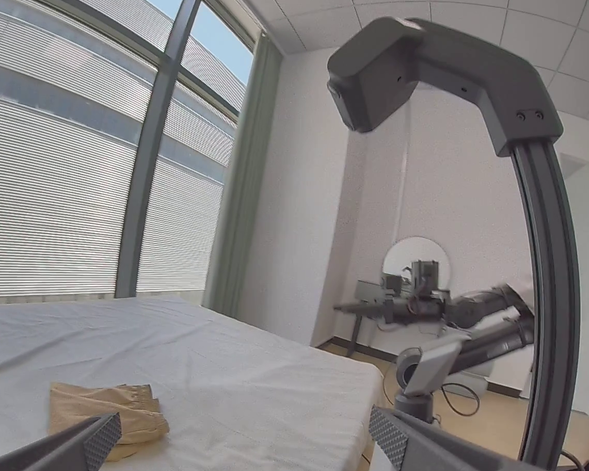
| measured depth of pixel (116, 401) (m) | 0.441 |
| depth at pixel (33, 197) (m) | 0.962 |
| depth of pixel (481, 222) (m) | 2.563 |
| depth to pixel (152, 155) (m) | 1.548 |
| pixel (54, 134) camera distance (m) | 1.036 |
